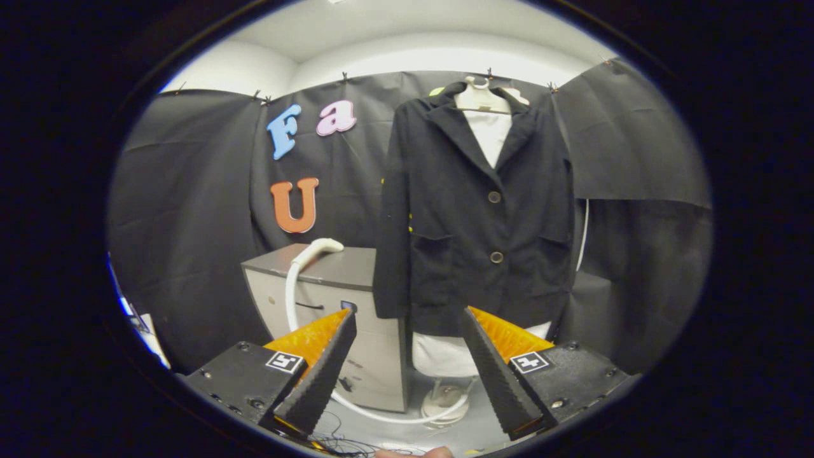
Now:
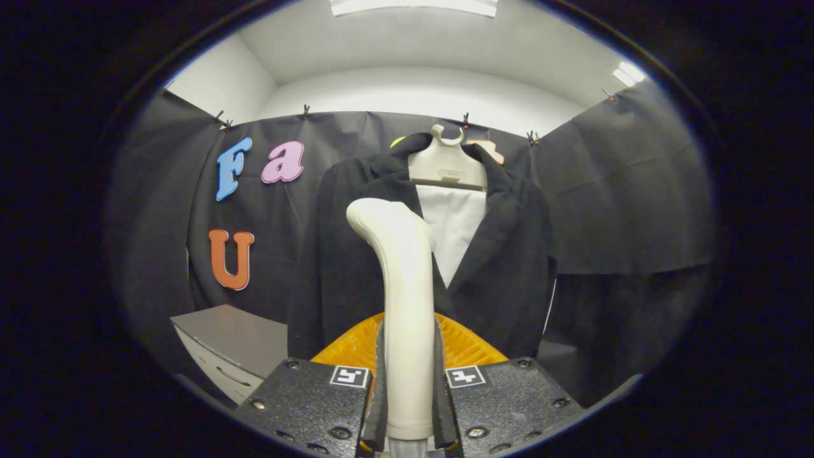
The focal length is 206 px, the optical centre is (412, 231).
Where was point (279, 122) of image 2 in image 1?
[322, 88]
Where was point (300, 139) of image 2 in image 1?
[347, 98]
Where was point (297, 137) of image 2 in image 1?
[344, 97]
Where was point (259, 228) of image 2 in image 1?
[321, 173]
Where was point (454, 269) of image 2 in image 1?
[496, 158]
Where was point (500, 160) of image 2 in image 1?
[525, 102]
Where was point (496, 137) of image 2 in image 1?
[520, 85]
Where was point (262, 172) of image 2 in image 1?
[317, 128]
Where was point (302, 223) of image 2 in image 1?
[364, 161]
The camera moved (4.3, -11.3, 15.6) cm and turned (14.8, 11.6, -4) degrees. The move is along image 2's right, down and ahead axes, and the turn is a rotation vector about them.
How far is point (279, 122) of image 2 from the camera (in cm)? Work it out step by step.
Same point in image 1: (322, 88)
Lens distortion: too large to triangulate
Estimated depth ~ 68.7 cm
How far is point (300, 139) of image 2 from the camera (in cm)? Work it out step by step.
Same point in image 1: (347, 98)
Lens distortion: too large to triangulate
Estimated depth ~ 69.3 cm
